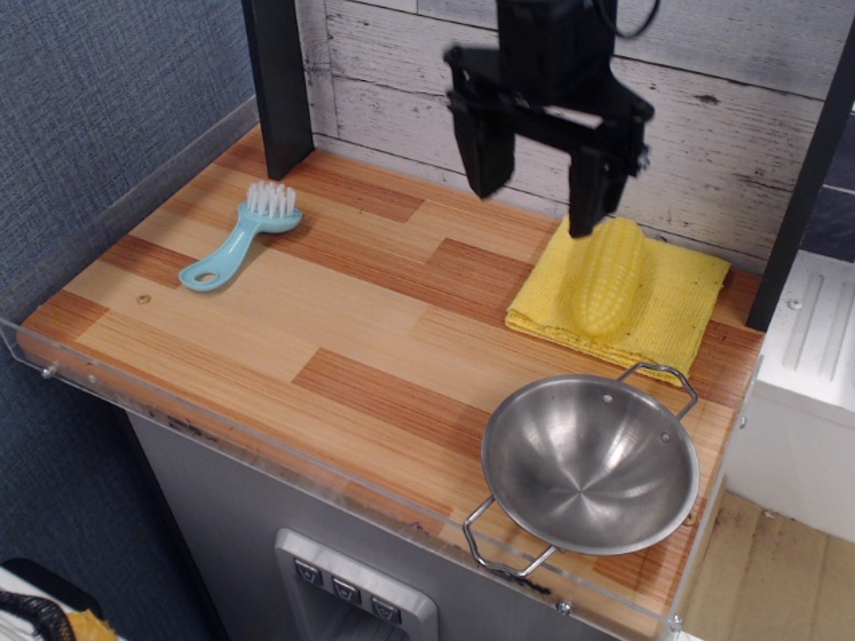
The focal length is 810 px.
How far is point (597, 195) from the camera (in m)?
0.339
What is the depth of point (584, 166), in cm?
33.2
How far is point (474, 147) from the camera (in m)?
0.371
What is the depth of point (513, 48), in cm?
32.4
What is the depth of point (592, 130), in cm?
34.2
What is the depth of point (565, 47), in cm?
31.7
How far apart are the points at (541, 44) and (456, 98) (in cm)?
6.0
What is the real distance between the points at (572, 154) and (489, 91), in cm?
5.9
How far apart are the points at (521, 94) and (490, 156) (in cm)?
5.4
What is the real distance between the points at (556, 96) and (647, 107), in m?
0.036
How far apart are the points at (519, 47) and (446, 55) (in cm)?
5.0
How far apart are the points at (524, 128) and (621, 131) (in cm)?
4.6
